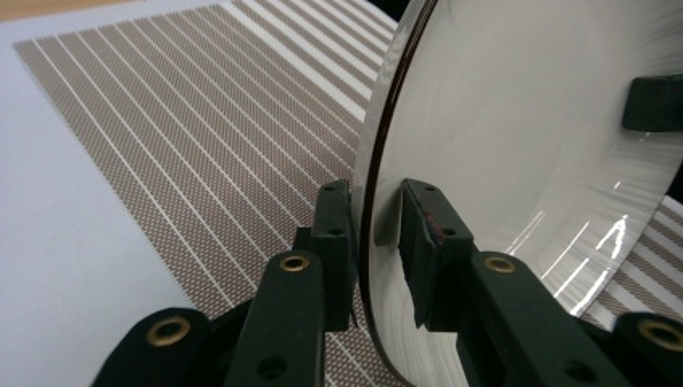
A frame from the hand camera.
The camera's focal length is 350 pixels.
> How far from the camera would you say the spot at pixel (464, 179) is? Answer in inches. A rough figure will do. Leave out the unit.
5
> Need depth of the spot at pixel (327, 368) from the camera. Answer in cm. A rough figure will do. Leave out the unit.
15
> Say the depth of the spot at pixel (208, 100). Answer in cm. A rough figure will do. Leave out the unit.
23
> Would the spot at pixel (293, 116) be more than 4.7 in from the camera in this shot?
yep
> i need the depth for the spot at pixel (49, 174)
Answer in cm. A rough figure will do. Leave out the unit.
18
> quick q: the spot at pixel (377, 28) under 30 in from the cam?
yep
